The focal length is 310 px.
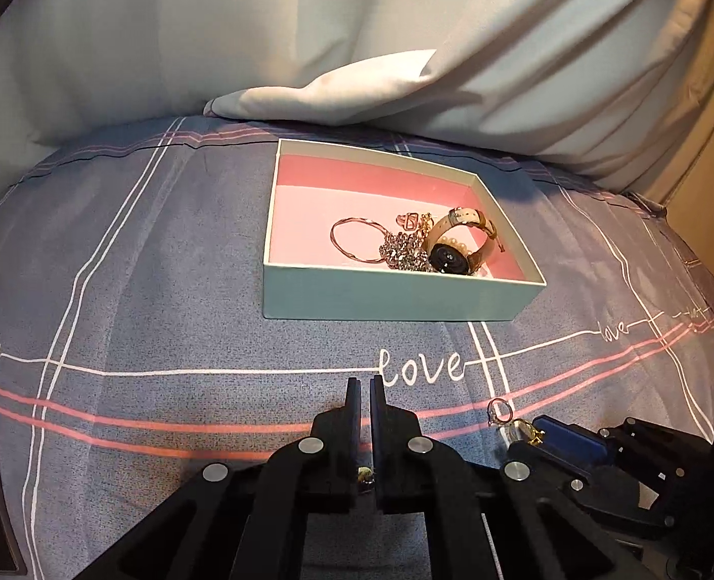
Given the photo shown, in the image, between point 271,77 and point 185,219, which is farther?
point 271,77

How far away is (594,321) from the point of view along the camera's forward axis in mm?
251

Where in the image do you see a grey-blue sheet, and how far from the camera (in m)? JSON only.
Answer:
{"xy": [163, 294], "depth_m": 0.183}

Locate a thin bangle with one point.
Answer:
[353, 240]

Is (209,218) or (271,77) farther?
(271,77)

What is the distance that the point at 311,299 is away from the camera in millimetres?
177

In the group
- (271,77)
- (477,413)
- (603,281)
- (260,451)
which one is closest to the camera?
(260,451)

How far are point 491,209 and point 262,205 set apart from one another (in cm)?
21.0

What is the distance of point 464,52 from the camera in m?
0.20

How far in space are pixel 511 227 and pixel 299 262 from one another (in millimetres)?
180

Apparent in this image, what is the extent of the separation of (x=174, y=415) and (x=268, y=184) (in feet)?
0.72

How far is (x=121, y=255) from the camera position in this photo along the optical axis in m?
0.20

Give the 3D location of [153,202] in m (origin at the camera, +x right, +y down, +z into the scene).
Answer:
(-0.195, -0.086, 0.244)

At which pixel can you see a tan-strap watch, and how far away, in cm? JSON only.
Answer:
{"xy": [454, 246], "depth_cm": 26.8}

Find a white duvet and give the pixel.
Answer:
(366, 56)

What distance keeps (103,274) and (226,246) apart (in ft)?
0.35

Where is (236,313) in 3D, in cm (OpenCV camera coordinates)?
(-7.6, 1.4, 18.4)

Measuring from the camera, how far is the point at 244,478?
0.07 meters

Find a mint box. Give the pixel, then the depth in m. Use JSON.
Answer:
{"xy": [396, 297], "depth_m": 0.187}

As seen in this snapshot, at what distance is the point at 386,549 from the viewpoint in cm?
11.0

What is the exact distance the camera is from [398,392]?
171mm

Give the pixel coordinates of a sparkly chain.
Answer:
(404, 253)

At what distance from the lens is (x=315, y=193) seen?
278 mm
